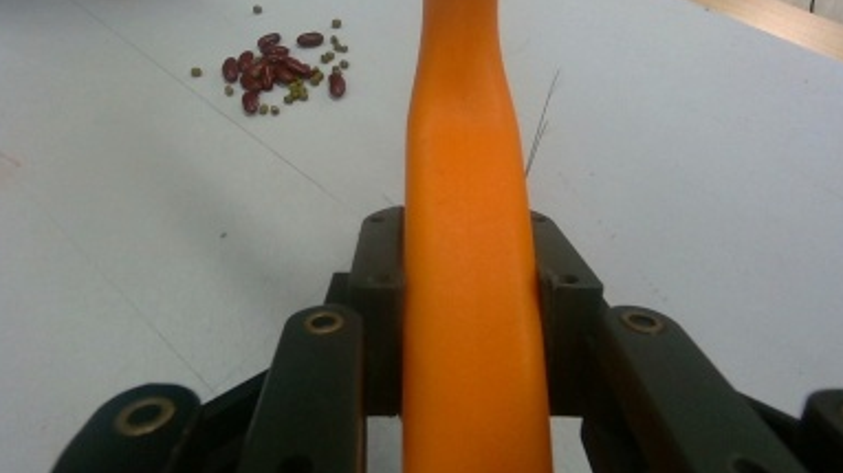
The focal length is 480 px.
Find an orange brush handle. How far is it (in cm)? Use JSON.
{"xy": [474, 397], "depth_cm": 7.2}
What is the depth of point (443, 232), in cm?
8.7
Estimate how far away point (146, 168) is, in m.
0.23
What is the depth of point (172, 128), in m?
0.24
